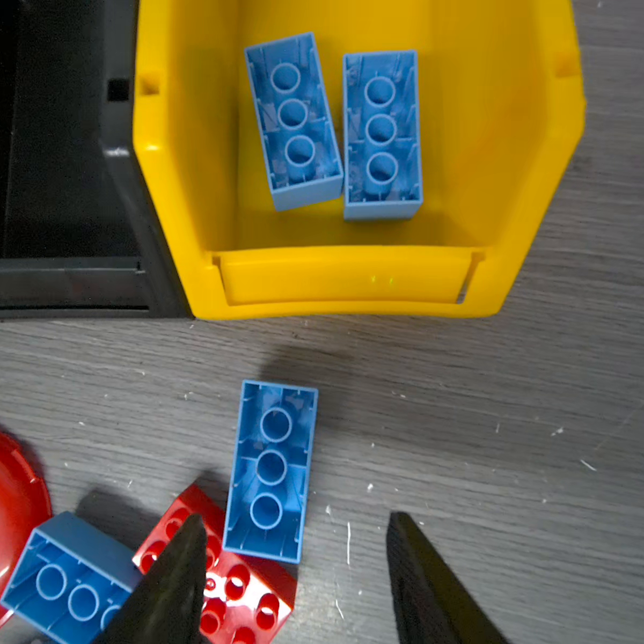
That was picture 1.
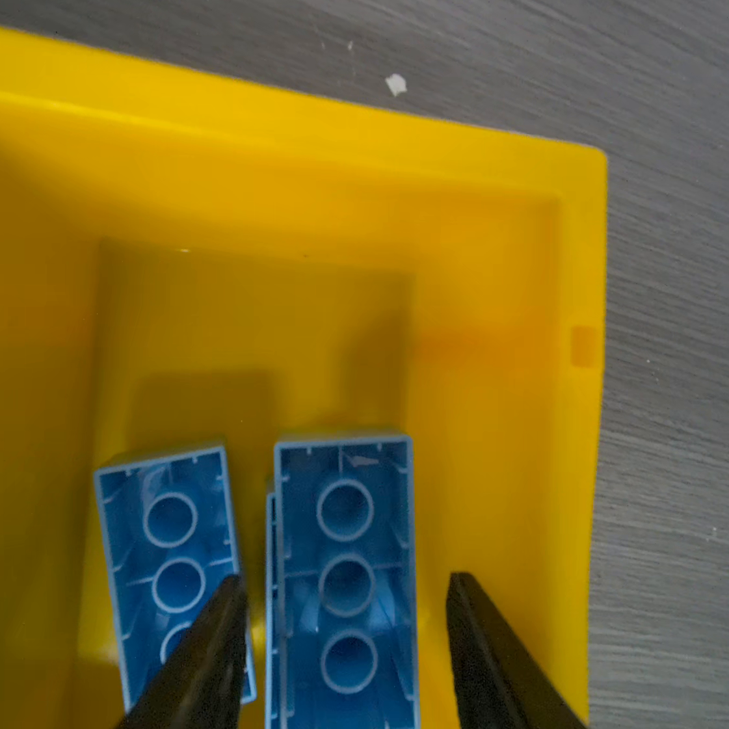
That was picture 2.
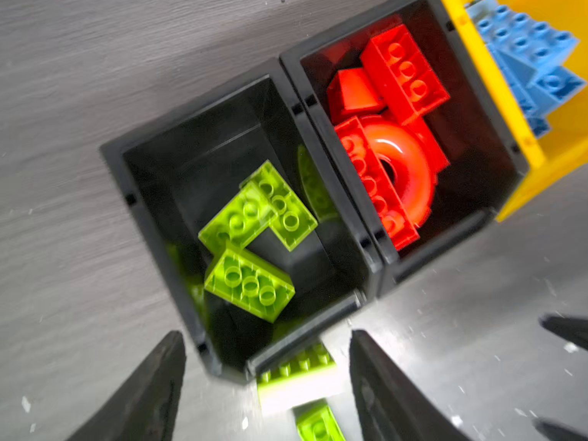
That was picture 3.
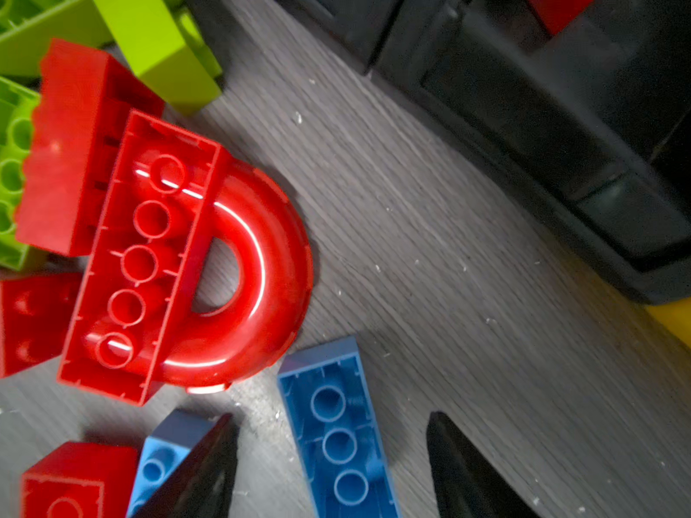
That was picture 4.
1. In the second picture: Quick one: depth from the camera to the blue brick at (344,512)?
~10 centimeters
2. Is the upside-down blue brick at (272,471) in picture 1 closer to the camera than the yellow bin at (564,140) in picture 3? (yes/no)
Yes
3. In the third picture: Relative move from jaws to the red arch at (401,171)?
Right 11 centimeters / up 1 centimeter / forward 13 centimeters
